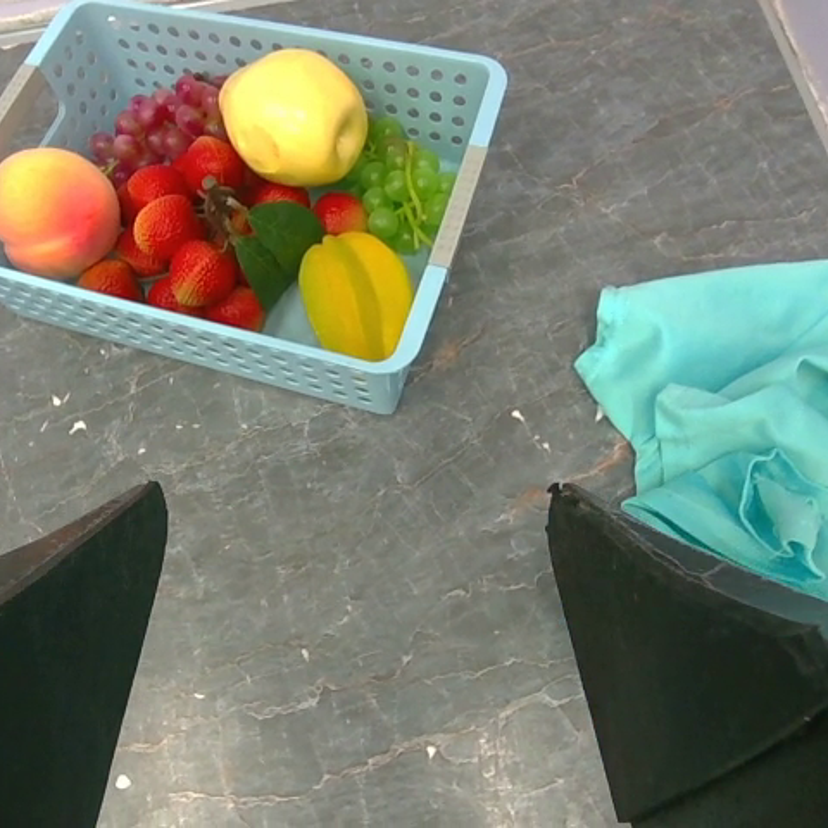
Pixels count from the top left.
1. To push the teal cloth at (754, 387) off the farther of the photo's left and right edges, which side of it do I poke, right or left?
Right.
2. Cropping away the half of the image without the part of the teal cloth at (754, 387), which half would be kept, left or right?
Right.
